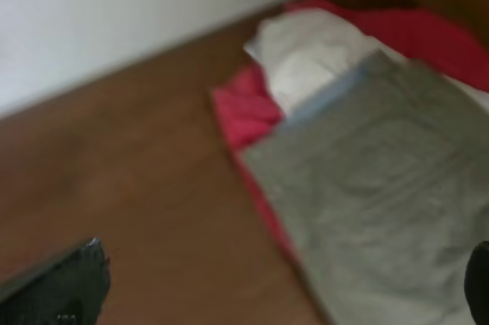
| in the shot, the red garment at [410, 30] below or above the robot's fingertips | above |
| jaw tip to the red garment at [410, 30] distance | 418 mm |
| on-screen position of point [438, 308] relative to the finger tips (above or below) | below |
